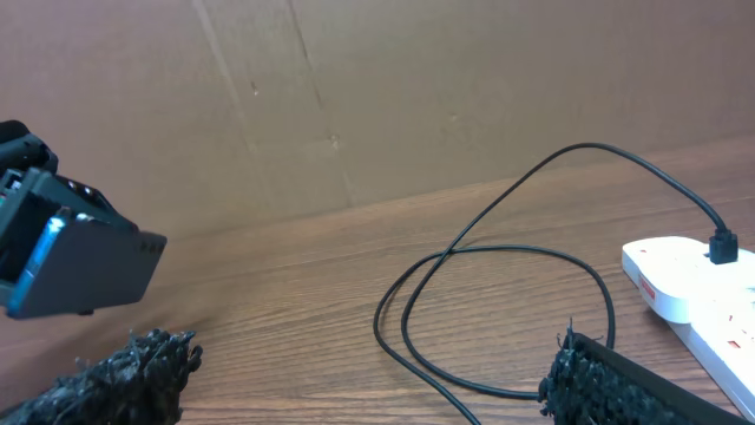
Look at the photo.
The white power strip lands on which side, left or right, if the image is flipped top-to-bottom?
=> right
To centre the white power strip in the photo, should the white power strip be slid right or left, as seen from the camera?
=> left
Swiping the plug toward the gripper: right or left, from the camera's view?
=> left
